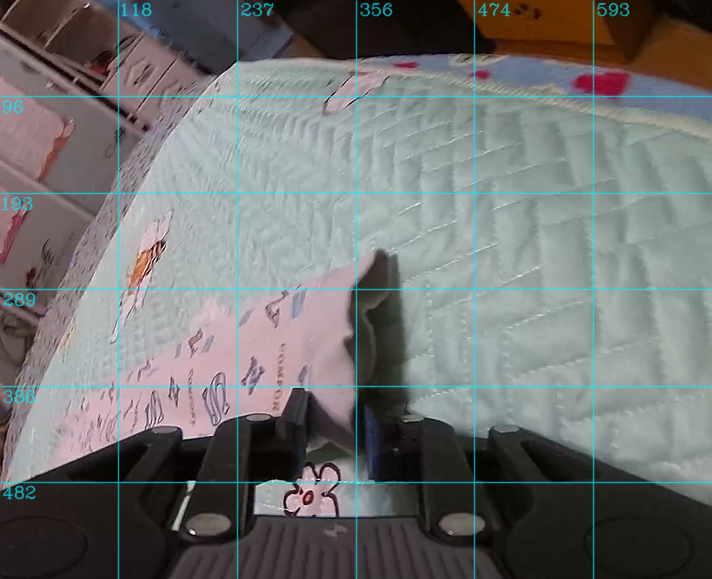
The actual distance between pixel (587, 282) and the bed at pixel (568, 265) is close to 0.008 m.
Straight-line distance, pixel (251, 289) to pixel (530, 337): 0.159 m.
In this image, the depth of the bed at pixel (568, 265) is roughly 0.109 m.
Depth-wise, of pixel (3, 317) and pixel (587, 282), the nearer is pixel (587, 282).
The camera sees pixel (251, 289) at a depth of 0.229 m.
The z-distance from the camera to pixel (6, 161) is 1.734 m.
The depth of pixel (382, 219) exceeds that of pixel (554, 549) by 0.127 m.
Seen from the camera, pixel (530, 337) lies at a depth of 0.108 m.
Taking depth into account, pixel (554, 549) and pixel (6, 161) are 2.687 m apart.
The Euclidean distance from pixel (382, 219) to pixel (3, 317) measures 2.872 m.
